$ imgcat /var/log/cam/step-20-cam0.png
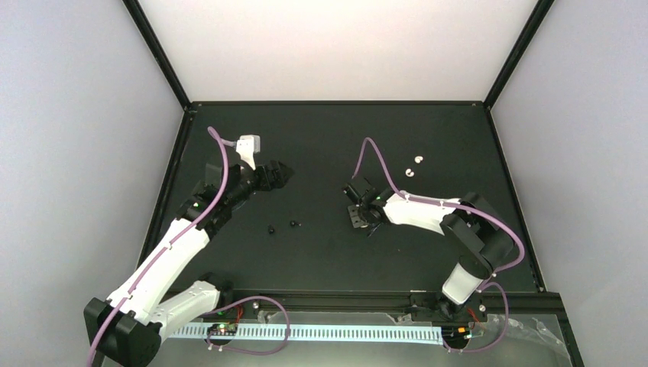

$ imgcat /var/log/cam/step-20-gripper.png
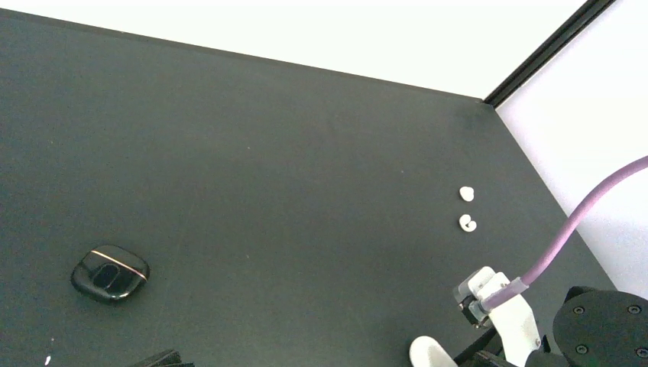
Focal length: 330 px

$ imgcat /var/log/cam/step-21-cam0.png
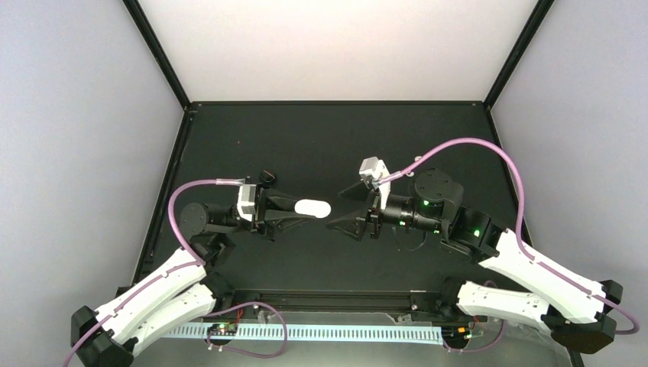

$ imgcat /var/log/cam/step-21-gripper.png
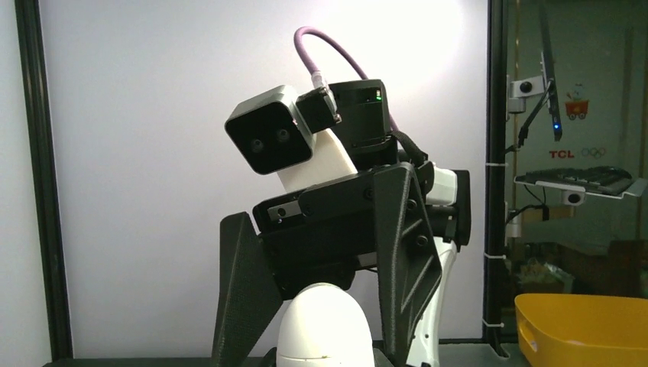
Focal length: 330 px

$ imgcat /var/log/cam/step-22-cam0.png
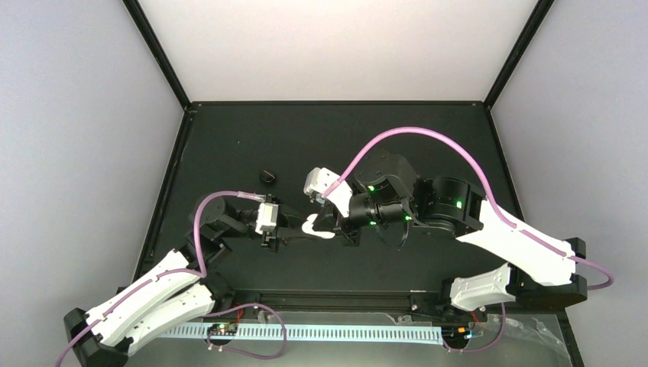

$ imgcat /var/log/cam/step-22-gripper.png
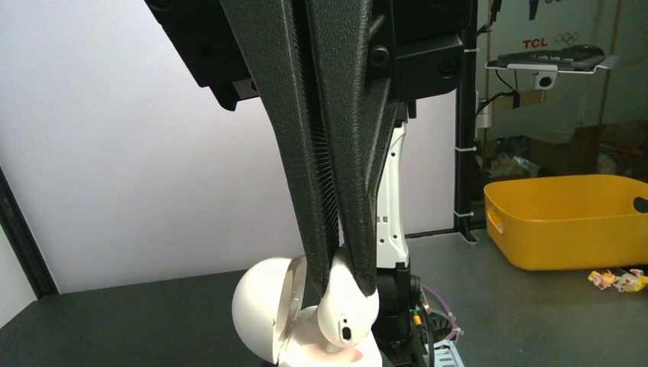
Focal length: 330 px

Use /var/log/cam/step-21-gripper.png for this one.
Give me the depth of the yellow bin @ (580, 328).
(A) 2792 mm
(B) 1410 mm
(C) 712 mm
(C)
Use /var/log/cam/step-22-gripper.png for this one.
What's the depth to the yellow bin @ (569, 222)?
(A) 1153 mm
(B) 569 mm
(B)
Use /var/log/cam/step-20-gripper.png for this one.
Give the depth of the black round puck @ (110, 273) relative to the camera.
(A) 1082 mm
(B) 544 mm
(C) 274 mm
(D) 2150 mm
(C)
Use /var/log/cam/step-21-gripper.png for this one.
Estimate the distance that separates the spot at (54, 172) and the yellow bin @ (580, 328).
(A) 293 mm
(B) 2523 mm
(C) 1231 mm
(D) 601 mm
(C)
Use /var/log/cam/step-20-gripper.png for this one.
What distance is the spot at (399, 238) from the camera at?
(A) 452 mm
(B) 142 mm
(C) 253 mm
(A)
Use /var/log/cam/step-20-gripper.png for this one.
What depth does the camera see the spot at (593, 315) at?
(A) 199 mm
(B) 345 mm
(A)
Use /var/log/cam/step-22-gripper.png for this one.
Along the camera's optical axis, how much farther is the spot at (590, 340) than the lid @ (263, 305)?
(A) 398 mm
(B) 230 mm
(A)
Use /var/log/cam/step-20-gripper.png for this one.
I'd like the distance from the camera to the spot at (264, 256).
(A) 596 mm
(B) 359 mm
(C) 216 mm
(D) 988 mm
(B)
